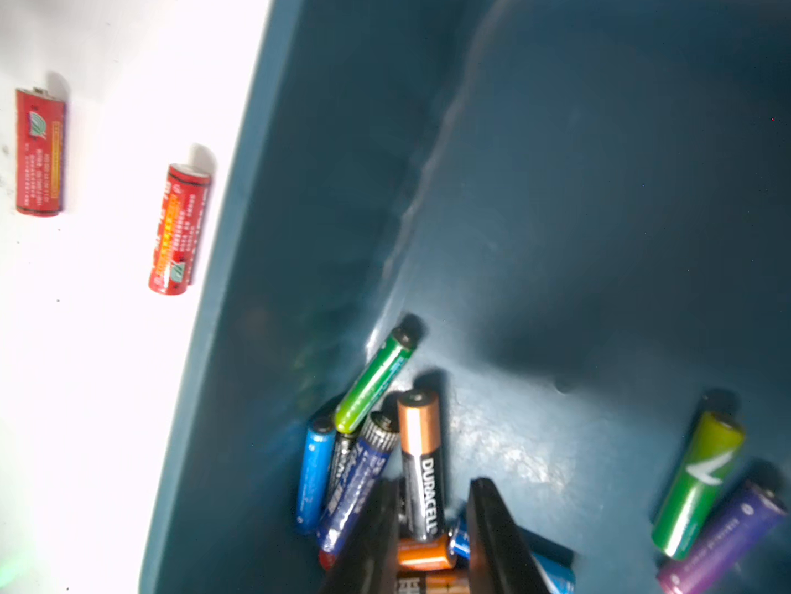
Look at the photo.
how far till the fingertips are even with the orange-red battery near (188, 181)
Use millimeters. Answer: 78 millimeters or so.
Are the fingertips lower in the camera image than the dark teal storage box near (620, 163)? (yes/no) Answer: Yes.
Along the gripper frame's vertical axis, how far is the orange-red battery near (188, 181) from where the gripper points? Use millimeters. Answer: Shift 59 millimeters up.
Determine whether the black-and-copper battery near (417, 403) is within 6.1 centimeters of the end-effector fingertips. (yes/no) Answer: yes
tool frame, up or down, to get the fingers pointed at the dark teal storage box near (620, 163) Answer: You'd move up.
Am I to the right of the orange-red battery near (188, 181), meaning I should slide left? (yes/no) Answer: yes
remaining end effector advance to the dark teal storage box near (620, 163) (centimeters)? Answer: 4.6 centimeters along the approach axis.
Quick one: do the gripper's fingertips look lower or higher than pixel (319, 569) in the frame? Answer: In the frame, the gripper's fingertips appear higher than pixel (319, 569).
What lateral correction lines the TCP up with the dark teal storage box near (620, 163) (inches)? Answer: Maybe 2.1 inches to the right.
